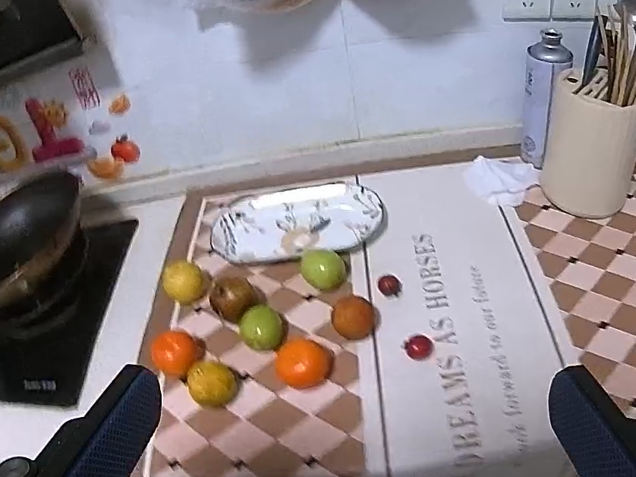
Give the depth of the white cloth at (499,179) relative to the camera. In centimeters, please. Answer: approximately 77.1 cm
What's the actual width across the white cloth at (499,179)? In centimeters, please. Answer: approximately 11.7 cm
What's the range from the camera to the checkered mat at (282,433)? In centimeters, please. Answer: approximately 50.2 cm
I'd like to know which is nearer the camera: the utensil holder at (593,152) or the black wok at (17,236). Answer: the utensil holder
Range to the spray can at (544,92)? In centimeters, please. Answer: approximately 69.8 cm
